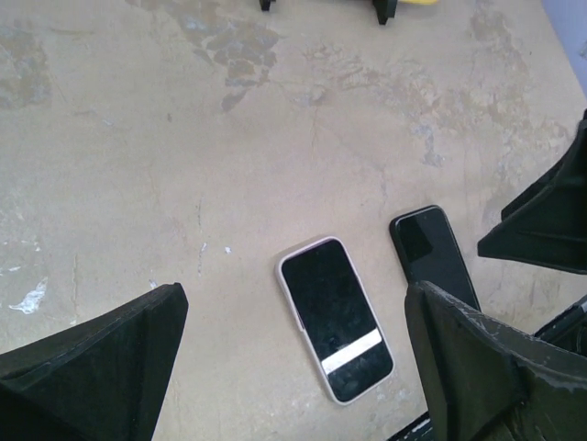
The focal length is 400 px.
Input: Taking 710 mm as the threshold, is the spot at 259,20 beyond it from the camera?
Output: Nope
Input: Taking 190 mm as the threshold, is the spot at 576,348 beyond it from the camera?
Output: Yep
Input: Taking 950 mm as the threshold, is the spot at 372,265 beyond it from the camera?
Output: Nope
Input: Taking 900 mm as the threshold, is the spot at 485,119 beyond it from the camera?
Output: Nope
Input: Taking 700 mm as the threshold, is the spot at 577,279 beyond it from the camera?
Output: Nope
